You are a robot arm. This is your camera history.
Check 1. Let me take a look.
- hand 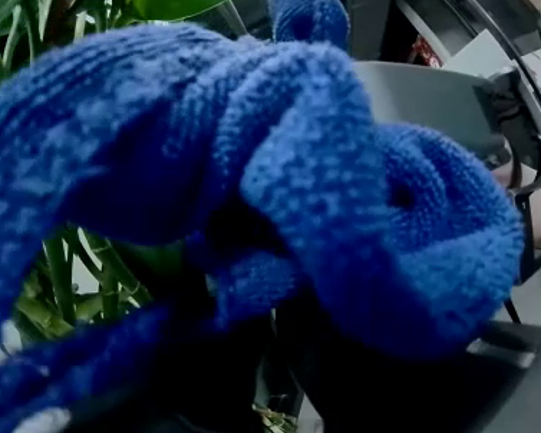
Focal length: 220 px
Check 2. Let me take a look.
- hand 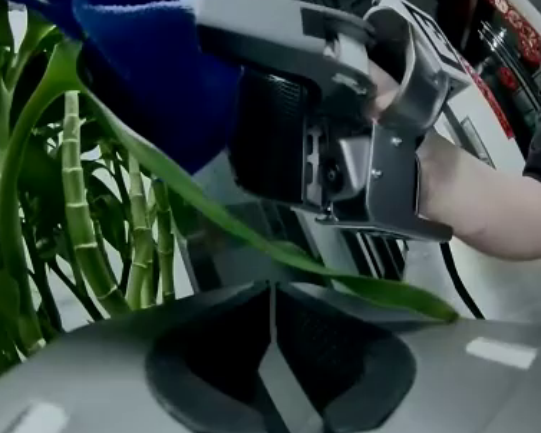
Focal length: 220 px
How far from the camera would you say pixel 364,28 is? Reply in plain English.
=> From the lens, pixel 364,28 is about 91 mm away.
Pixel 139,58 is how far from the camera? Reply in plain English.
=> In camera coordinates, pixel 139,58 has a depth of 63 mm.
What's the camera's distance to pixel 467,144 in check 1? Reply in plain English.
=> Pixel 467,144 in check 1 appears at a camera distance of 65 mm.
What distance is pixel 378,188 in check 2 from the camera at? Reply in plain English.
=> The camera depth at pixel 378,188 in check 2 is 104 mm.
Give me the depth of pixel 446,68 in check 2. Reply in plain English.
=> The distance between the camera and pixel 446,68 in check 2 comes out to 91 mm.
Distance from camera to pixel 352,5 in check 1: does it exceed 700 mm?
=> yes
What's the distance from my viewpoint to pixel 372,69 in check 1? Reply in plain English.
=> Pixel 372,69 in check 1 lies at roughly 56 mm from the camera.
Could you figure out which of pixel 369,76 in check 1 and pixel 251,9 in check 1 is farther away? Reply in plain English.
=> Looking at pixel 369,76 in check 1 and pixel 251,9 in check 1, the one further back is pixel 251,9 in check 1.
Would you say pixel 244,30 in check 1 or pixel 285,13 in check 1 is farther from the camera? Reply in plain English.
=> Checking pixel 244,30 in check 1 against pixel 285,13 in check 1, the farther from the camera turns out to be pixel 244,30 in check 1.
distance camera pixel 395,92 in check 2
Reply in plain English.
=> Pixel 395,92 in check 2 is at a depth of 106 mm.
